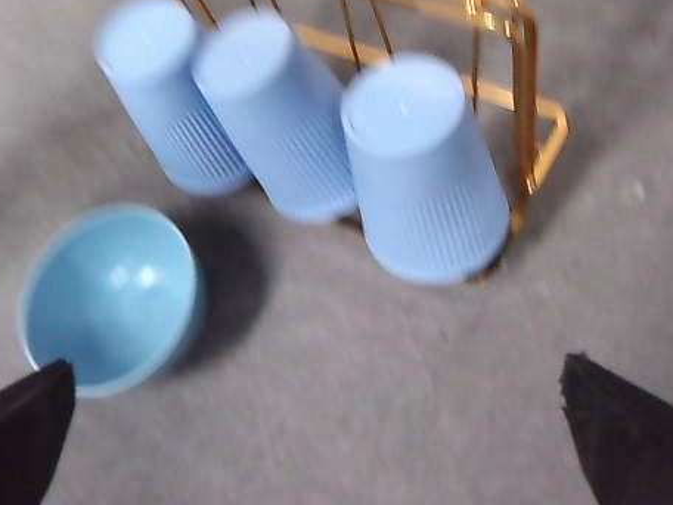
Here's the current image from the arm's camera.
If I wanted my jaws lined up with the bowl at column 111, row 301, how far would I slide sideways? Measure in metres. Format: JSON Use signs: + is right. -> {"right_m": -0.143}
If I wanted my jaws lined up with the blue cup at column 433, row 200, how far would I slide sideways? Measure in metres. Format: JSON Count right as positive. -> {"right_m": 0.052}
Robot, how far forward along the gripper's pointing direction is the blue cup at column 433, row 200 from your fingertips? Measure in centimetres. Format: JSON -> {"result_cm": 18.6}
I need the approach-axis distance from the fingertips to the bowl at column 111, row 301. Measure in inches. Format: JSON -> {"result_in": 12.0}
